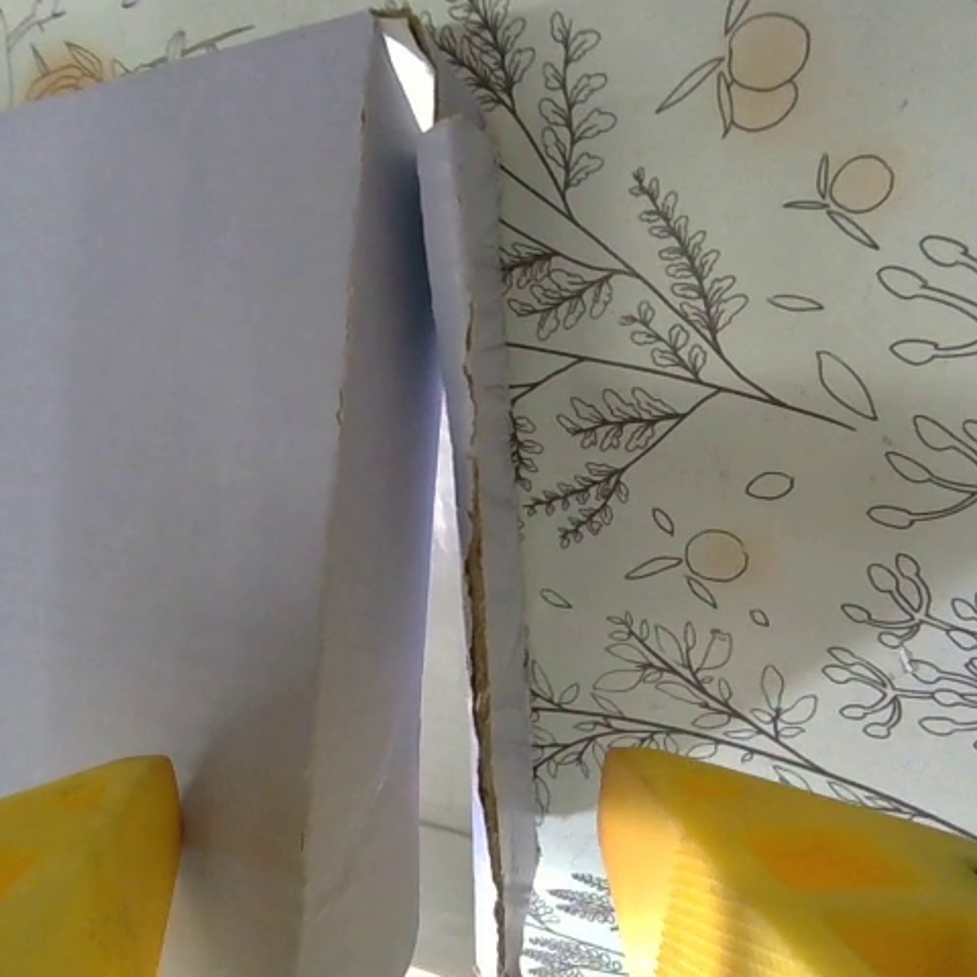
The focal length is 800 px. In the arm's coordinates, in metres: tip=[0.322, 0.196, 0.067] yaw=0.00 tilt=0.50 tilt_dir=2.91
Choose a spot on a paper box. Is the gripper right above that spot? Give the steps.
Paper box: pixel (82, 381)
Going straight down, the gripper lands at: (511, 631)
Offset right in the picture ≈ -0.052 m
Offset up in the picture ≈ 0.043 m
Picture right, in the arm's axes = (cos(yaw), sin(yaw)) = (cos(0.00), sin(0.00)) = (1.000, 0.000)
Picture up, in the arm's axes = (-sin(yaw), cos(yaw)) = (0.000, 1.000)
Move = offset right × picture right + offset up × picture up = -0.052 × (1.000, 0.000) + 0.043 × (0.000, 1.000) = (-0.052, 0.043) m
Goal = tip + move = (0.322, 0.196) + (-0.052, 0.043) = (0.270, 0.239) m
Length of the move = √((-0.052)² + 0.043²) = 0.067 m
Lined up (within 0.02 m)? 0.067 ≥ 0.02, so no
